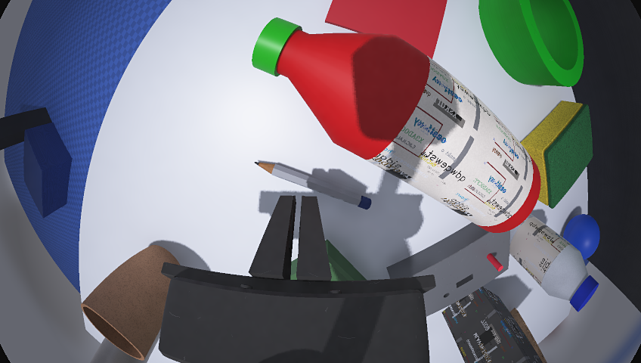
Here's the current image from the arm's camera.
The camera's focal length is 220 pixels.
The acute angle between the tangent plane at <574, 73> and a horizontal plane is 1 deg.
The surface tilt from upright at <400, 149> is 56 deg.
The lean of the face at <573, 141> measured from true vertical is 90 deg.
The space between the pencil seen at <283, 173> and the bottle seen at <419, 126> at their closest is 3.3 centimetres.
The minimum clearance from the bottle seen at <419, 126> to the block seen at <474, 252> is 2.4 centimetres.
